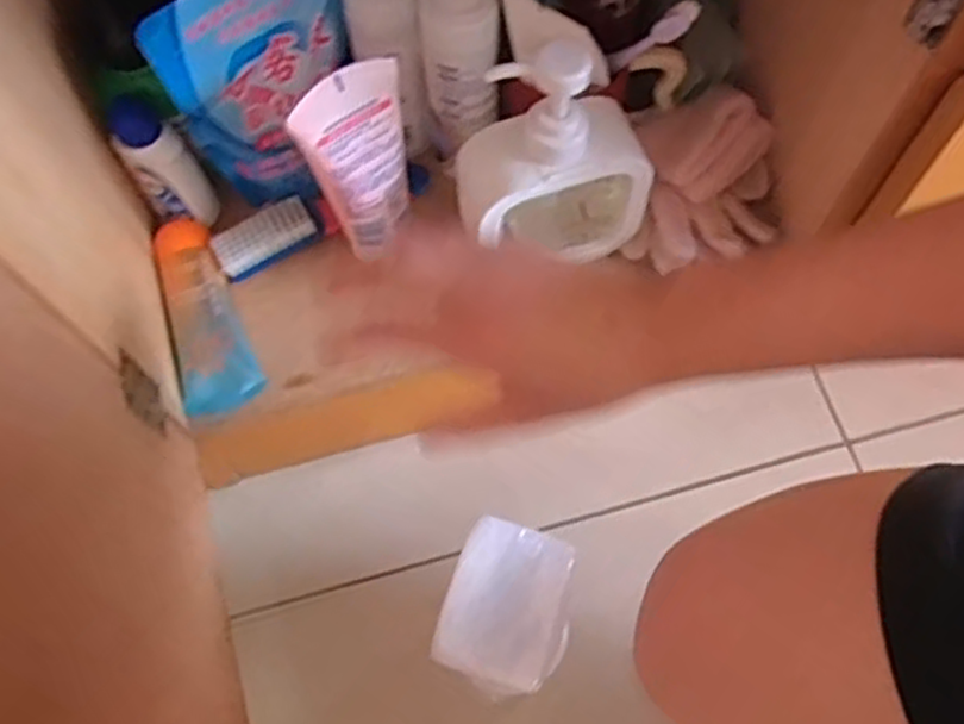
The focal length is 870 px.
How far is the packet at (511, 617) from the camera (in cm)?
44.5
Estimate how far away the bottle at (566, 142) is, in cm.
51.7
